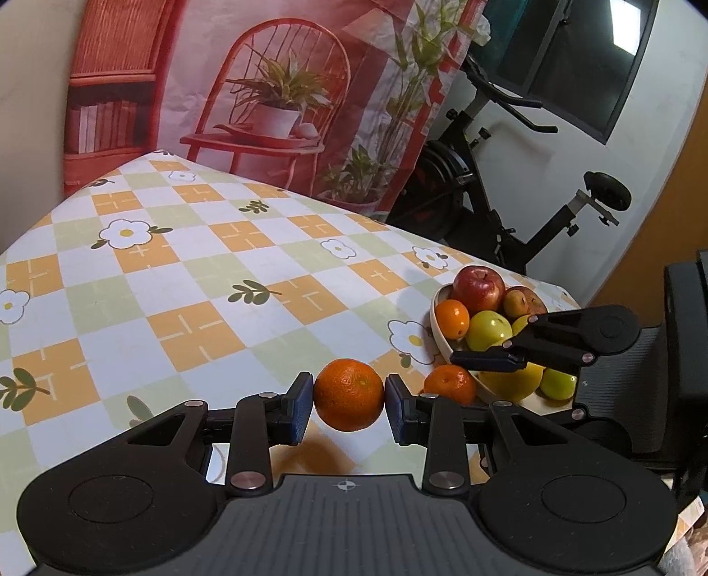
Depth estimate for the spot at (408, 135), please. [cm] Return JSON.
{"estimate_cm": 127.4}

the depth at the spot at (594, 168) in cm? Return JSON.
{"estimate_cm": 119.2}

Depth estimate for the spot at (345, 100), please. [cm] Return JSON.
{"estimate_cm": 94.1}

